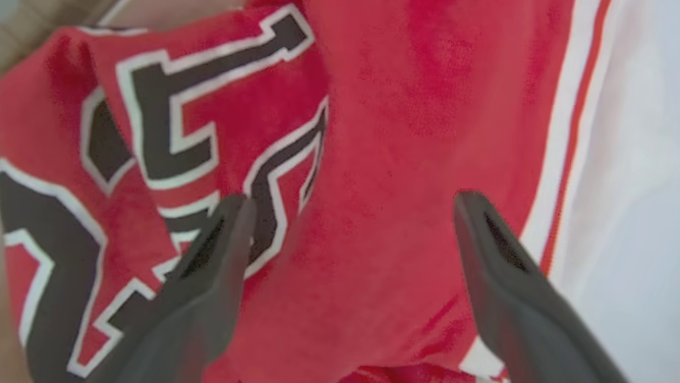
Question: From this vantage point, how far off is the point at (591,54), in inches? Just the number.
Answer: 5.9

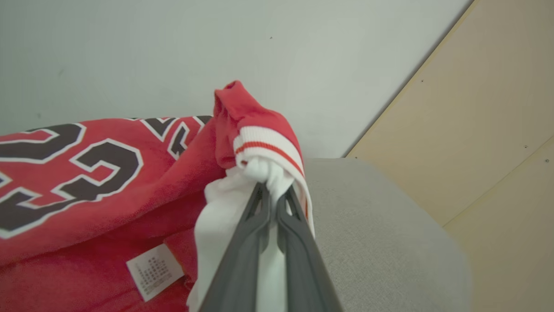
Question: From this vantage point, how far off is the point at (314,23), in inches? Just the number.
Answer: 21.7

